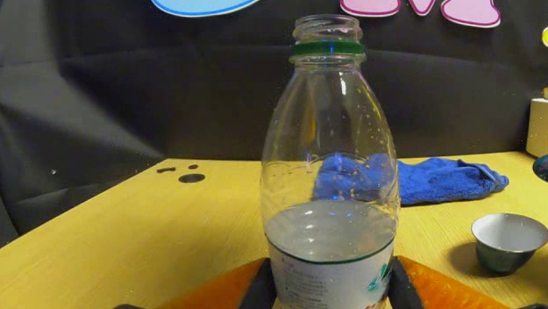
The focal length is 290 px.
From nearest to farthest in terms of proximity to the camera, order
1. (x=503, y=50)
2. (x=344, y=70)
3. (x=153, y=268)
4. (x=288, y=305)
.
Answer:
(x=344, y=70)
(x=288, y=305)
(x=153, y=268)
(x=503, y=50)

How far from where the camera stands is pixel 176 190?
0.497 m

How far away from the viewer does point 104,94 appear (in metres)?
0.581

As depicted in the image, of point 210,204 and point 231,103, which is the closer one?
point 210,204

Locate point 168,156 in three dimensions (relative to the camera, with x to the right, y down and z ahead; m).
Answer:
(-0.249, 0.010, 0.645)

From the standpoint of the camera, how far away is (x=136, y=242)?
0.326 m

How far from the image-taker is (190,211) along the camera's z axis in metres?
0.419

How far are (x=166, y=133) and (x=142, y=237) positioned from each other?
0.331m

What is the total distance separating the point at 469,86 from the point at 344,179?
565 mm

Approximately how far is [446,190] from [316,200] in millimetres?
352

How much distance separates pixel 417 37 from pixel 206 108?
445 mm

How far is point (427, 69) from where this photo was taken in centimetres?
48.1

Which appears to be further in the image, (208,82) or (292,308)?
(208,82)

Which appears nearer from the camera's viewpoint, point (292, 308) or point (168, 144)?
point (292, 308)

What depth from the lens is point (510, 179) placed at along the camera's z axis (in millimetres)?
398

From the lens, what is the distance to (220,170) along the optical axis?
585mm

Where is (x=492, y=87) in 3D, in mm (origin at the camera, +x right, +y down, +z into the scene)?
(463, -160, 475)

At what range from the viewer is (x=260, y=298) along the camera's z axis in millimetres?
113

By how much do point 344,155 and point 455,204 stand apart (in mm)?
356

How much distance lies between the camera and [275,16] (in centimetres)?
46.5

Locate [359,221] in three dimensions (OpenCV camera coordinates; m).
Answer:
(0.030, 0.028, 0.100)

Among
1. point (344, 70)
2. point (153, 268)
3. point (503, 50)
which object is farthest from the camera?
point (503, 50)

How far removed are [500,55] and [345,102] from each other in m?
0.598
